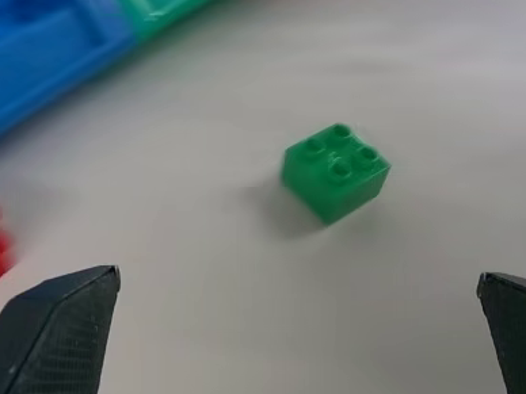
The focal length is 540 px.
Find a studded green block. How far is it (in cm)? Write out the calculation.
Pixel: (334, 171)
Opposite edges: (304, 141), (365, 202)
Size in the image = √((365 - 304)² + (202 - 141)²) = 86 px
Real size ≈ 3.5 cm
Depth = focal length · real size / size in the image = 540 · 3.5 / 86 = 22.0 cm
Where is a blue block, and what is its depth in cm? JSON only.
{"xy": [44, 25], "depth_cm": 20.7}
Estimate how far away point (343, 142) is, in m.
0.22
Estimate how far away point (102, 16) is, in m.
0.22
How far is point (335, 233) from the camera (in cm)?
21.7
